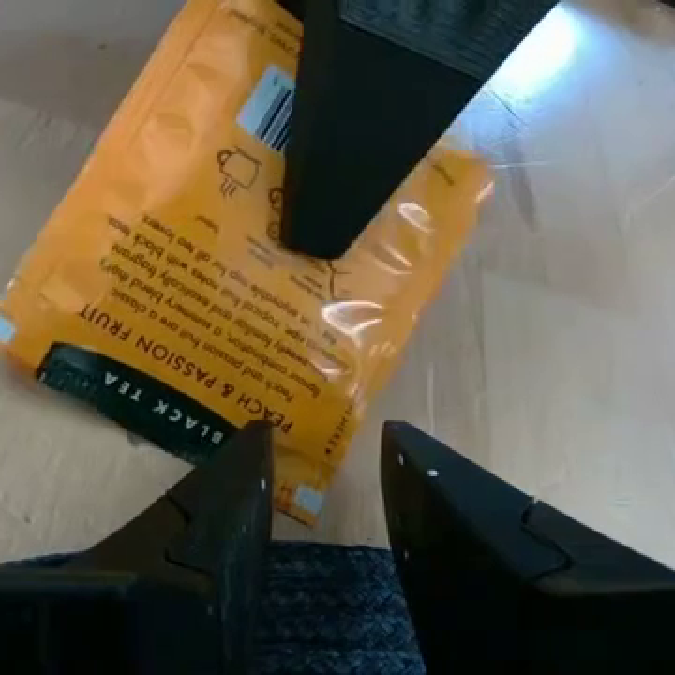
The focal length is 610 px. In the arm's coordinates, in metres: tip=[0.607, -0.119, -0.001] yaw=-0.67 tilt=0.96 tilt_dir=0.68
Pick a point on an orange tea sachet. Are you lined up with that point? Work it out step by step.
Orange tea sachet: at (192, 282)
Spot straight below the gripper: (305, 452)
Offset right in the image ~ -0.025 m
Offset up in the image ~ 0.025 m
Image right, in the arm's axes = (cos(yaw), sin(yaw)) = (cos(-0.67), sin(-0.67)) = (0.784, -0.621)
Image up, in the arm's axes = (-sin(yaw), cos(yaw)) = (0.621, 0.784)
Move = offset right * image right + offset up * image up = -0.025 * (0.784, -0.621) + 0.025 * (0.621, 0.784) = (-0.004, 0.035) m
Target = tip + move = (0.607, -0.119) + (-0.004, 0.035) = (0.603, -0.084) m
Distance to move = sqrt((-0.004)**2 + 0.035**2) = 0.035 m
Lined up (within 0.02 m)? 0.035 >= 0.02, so no
